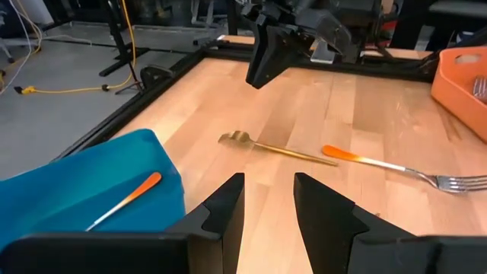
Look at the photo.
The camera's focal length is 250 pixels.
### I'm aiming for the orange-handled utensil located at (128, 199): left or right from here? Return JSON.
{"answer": "left"}

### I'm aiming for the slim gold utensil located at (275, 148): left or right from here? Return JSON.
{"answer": "right"}

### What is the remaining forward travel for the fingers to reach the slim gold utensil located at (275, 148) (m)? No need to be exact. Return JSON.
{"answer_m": 0.25}

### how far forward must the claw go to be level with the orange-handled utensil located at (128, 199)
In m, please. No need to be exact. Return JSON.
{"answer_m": 0.17}

